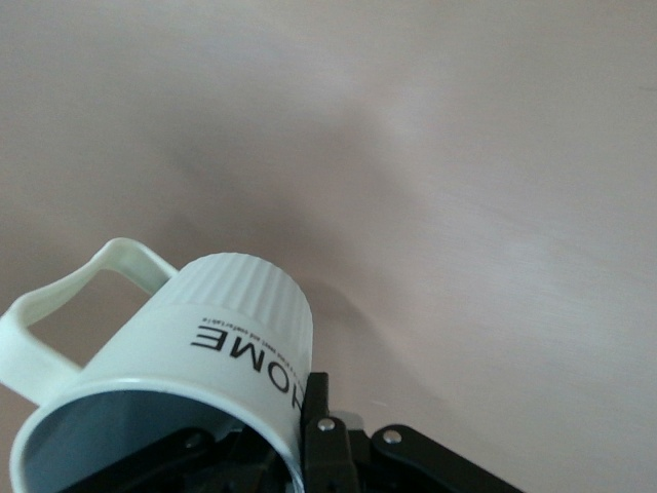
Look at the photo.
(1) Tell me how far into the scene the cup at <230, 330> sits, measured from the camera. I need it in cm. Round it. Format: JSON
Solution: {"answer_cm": 13}
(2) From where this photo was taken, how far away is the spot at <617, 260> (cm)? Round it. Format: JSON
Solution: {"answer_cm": 22}
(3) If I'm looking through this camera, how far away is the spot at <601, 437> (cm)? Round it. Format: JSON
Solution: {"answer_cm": 23}
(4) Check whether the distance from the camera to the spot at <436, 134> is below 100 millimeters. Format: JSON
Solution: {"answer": false}
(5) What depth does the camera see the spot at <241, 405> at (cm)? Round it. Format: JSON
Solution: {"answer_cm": 11}
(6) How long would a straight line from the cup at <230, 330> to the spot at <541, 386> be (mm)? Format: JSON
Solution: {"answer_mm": 199}
